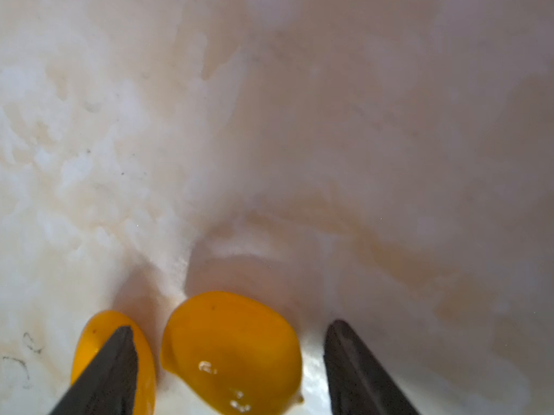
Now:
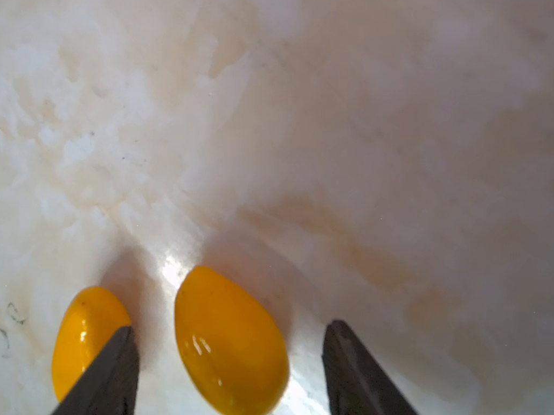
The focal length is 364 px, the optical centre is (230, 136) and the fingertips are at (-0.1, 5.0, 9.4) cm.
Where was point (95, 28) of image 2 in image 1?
[79, 41]
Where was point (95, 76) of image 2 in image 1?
[84, 91]
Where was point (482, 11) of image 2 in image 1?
out of view
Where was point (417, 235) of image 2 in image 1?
[442, 224]
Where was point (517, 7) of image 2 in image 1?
out of view
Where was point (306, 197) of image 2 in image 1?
[317, 195]
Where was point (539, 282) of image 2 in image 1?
out of view
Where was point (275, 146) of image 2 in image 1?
[278, 145]
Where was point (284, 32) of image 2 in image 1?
[276, 21]
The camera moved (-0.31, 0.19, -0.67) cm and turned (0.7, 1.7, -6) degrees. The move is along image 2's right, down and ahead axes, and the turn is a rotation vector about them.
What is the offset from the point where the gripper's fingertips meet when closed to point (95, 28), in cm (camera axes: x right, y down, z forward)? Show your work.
Match in image 1: (79, 41)
Lens distortion: small
Without the rotation = (79, 41) rotated by (-0.7, -1.7, 6) degrees = (77, 29)
Shift in x = 77 - 95 = -18 px
Pixels from centre = 77 - 230 = -153 px
Depth = (focal length * move right - pixels from centre * move ahead) / shift = (364 * (-0.31) - (-153) * (-0.67)) / (-18) = (-112.84 - 102.51) / (-18) = -215.35 / (-18) = 12.0 cm
Right of the camera ≈ -4.5 cm
Down from the camera ≈ -3.3 cm
From the fingertips = (right, down, depth) - fingertips = (-4.5, -3.3, 12.0) - (-0.1, 5.0, 9.4) = (-4.4, -8.3, 2.6) cm
Between the fingers? no
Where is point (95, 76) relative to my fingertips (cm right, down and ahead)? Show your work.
Match in image 1: (84, 91)
Lens distortion: small
Without the rotation = (84, 91) rotated by (-0.7, -1.7, 6) degrees = (77, 79)
Shift in x = 77 - 95 = -18 px
Pixels from centre = 77 - 230 = -153 px
Depth = (focal length * move right - pixels from centre * move ahead) / shift = (364 * (-0.31) - (-153) * (-0.67)) / (-18) = (-112.84 - 102.51) / (-18) = -215.35 / (-18) = 12.0 cm
Right of the camera = (x - centre x) * depth / focal length = (95 - 230) * 12.0 / 364 = -4.5 cm
Down from the camera = (y - centre y) * depth / focal length = (76 - 136) * 12.0 / 364 = -2.0 cm
From the fingertips = (right, down, depth) - fingertips = (-4.5, -2.0, 12.0) - (-0.1, 5.0, 9.4) = (-4.4, -7.0, 2.6) cm
Between the fingers? no
